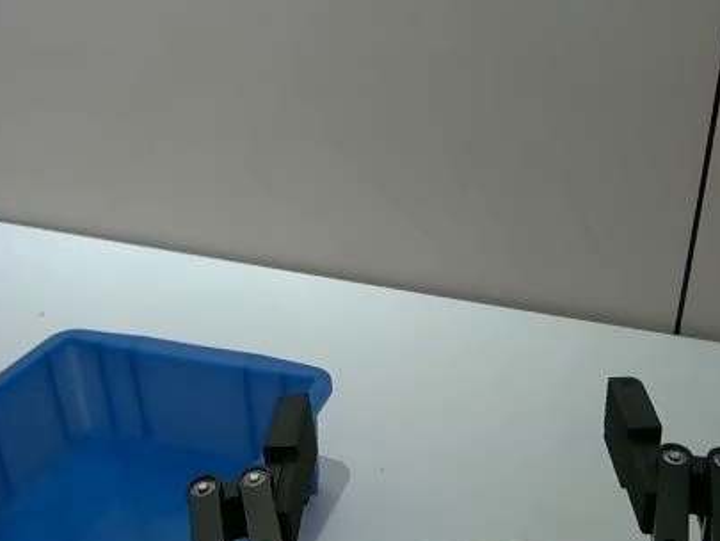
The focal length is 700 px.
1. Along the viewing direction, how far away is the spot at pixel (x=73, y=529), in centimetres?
39.9 cm
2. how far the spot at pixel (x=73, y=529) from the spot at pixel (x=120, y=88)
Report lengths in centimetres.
40.4 cm
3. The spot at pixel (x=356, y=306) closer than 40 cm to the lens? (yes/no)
no
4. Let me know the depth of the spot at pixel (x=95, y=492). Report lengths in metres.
0.423 m
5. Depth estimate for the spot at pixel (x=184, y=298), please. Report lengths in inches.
24.7 in
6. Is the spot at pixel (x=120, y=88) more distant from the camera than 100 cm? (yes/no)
no
